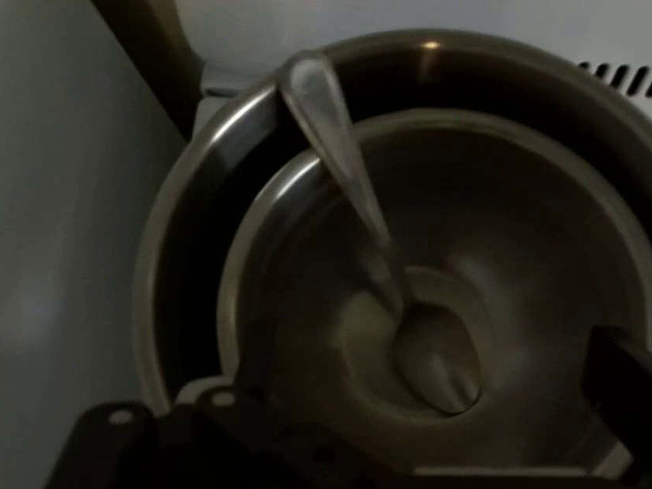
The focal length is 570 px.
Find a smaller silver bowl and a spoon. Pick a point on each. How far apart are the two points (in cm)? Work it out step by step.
Smaller silver bowl: at (519, 232), depth ≈ 26.7 cm
Spoon: at (435, 356), depth ≈ 29.3 cm
Difference in the image plane ≈ 7.0 cm
Depth difference = 29.3 - 26.7 = 2.6 cm
Total distance = √(difference in the image plane² + depth difference²) = √(7.0² + 2.6²) = 7.5 cm
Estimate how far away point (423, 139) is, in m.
0.25
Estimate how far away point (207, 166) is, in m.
0.24
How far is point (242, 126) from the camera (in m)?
0.24
